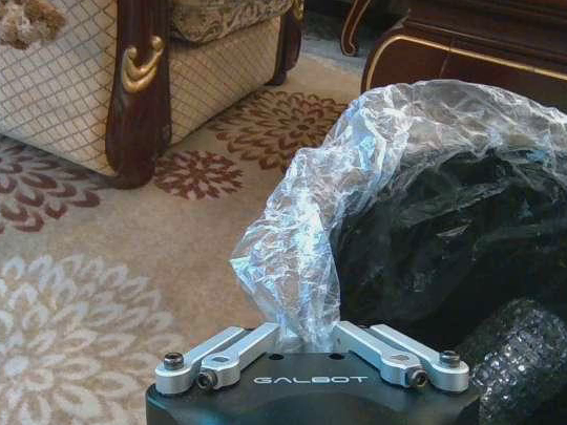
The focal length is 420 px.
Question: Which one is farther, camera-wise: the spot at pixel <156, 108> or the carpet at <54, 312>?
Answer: spot at pixel <156, 108>

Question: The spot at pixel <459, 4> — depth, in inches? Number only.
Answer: 23.6

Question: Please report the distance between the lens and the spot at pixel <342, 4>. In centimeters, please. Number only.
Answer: 260.9

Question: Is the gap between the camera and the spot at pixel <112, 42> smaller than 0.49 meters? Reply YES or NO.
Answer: NO

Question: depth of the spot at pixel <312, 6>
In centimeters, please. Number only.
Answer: 267.7

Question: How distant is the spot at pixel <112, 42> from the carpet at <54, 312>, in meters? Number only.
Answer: 0.471

